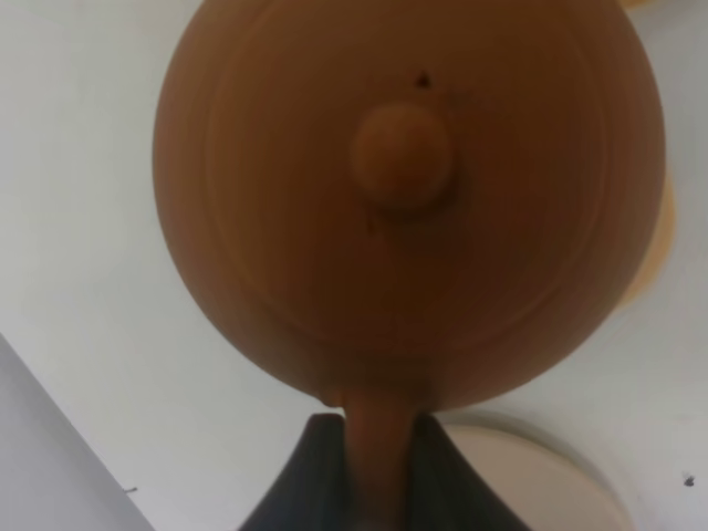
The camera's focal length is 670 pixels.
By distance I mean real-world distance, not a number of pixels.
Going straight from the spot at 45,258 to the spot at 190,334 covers 6.0 cm.
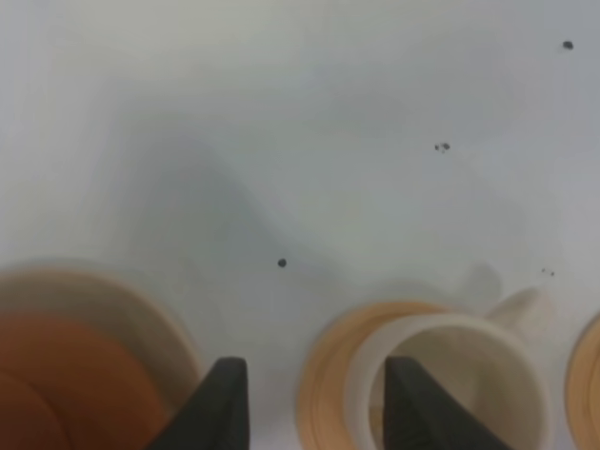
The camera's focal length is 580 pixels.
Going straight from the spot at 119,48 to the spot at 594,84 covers 16.4 cm.
